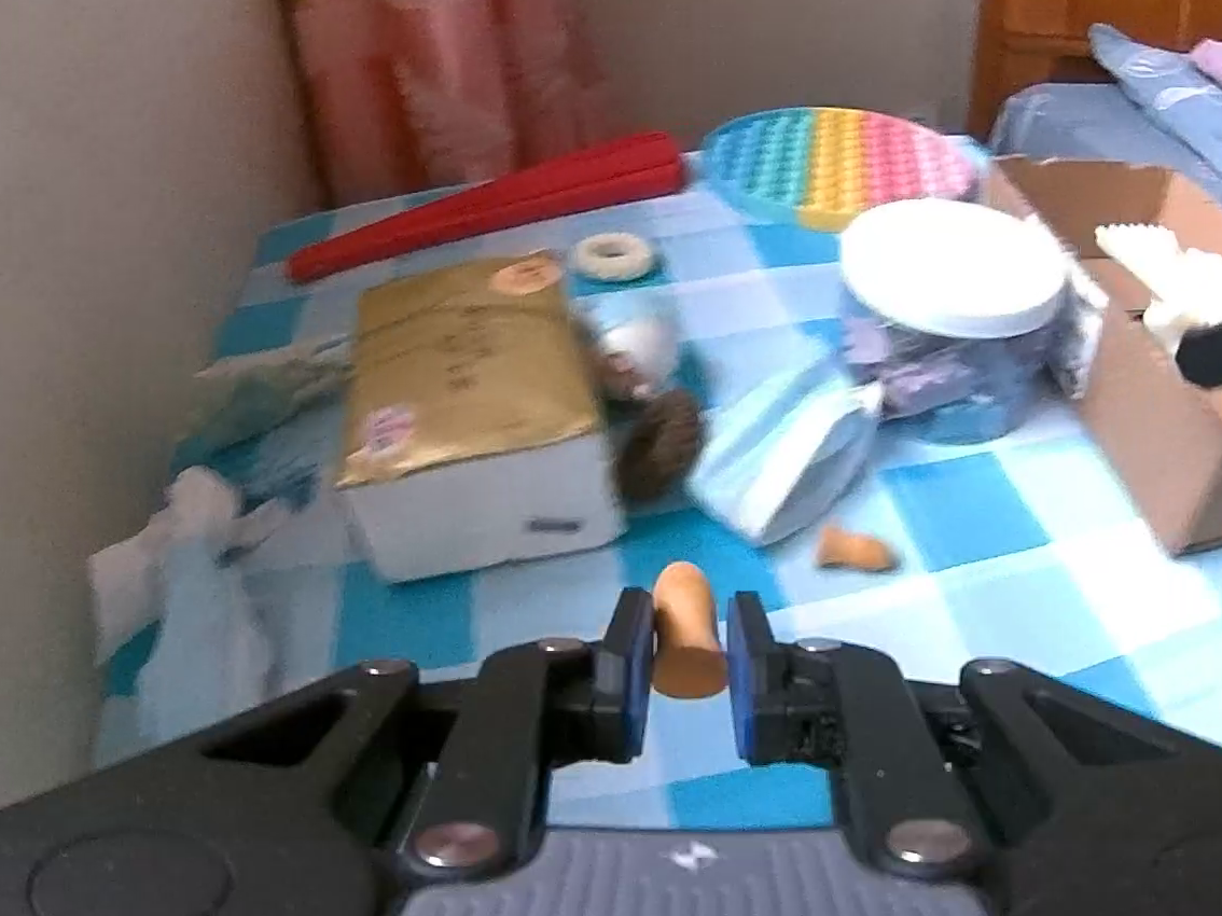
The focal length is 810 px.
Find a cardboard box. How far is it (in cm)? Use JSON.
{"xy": [476, 449], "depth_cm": 26.2}
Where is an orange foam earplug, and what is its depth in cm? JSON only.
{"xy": [686, 629], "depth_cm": 14.8}
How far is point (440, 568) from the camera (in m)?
0.29
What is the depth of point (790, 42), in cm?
120.3
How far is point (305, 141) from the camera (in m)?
0.64
